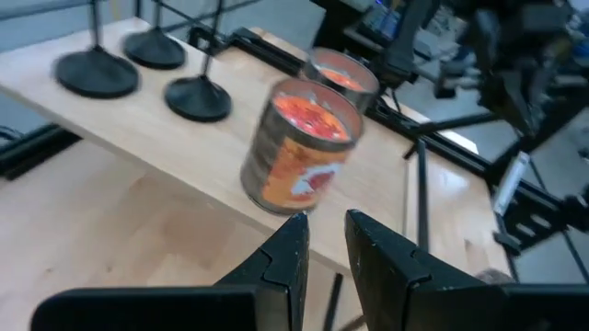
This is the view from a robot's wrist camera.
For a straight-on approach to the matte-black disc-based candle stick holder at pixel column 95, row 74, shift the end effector 7.5 inches to the left and 1.8 inches up.
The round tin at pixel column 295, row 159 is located 4.0 inches from the end effector's fingertips.
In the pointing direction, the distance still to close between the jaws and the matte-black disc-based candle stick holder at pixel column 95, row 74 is 7.1 inches.
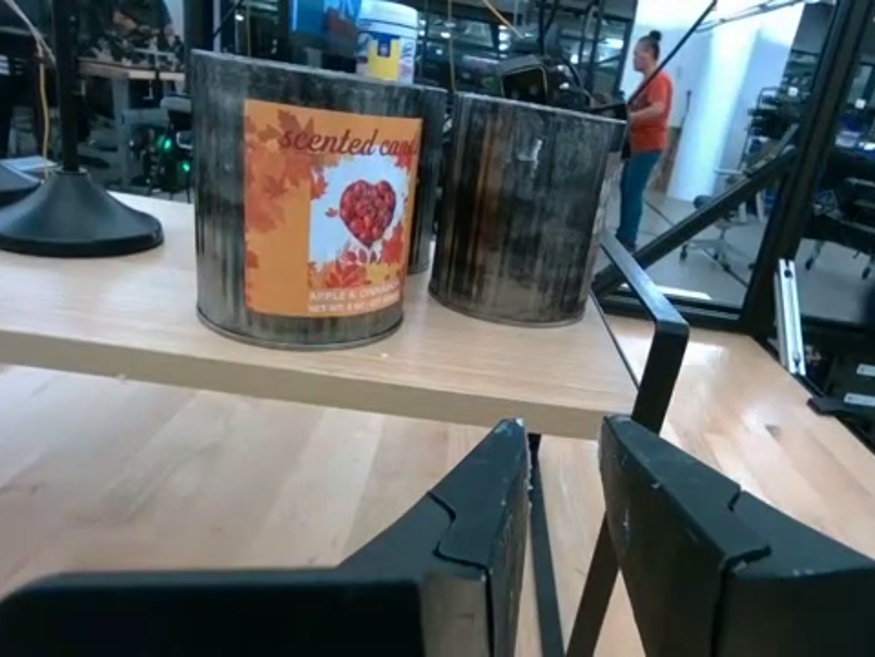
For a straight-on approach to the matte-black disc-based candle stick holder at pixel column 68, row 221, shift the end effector 7.7 inches to the left and 0.6 inches up.
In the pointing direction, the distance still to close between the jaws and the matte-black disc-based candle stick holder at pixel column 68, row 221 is 6.0 inches.
